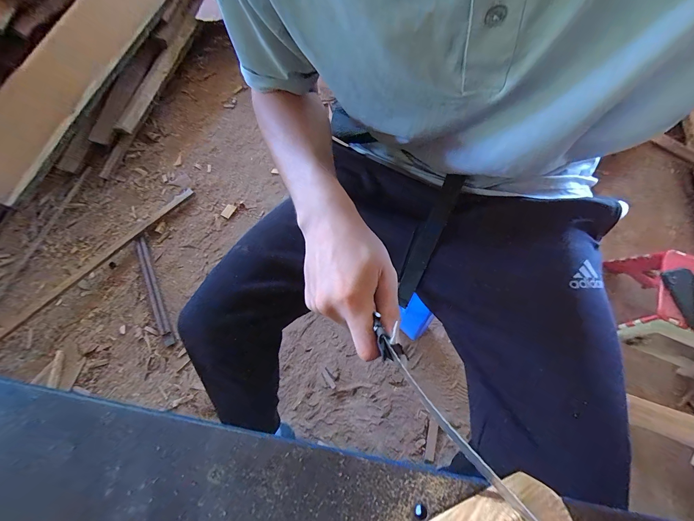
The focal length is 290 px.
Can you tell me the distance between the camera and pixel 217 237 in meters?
1.032

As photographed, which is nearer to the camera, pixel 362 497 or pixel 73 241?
pixel 362 497

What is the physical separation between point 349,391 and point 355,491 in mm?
747

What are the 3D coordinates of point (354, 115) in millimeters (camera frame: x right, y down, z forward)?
(8, -164, 334)

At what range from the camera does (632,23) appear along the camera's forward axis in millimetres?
170

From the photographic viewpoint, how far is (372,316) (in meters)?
0.219

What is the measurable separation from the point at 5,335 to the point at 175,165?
74.6 centimetres

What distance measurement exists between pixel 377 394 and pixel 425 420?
0.144m

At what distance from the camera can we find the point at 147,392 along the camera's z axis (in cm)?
85.6

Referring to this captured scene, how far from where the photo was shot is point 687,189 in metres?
1.015

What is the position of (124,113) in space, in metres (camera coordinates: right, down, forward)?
(-0.800, -0.527, 1.059)

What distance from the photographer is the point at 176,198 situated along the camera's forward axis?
1077 millimetres

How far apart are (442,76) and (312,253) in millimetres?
178

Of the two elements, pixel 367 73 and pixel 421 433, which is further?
pixel 421 433

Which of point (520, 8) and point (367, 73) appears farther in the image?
point (367, 73)

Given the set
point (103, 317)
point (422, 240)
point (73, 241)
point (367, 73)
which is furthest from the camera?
point (73, 241)

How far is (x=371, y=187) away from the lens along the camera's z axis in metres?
0.429

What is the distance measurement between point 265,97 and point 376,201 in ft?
0.634

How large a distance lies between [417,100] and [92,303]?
1.156m

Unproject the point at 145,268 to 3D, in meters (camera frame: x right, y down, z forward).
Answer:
(-0.669, 0.027, 0.979)

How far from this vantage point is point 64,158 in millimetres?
965

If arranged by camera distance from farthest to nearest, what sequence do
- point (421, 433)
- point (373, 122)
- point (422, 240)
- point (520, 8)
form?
point (421, 433), point (422, 240), point (373, 122), point (520, 8)

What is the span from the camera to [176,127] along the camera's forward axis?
45.77 inches
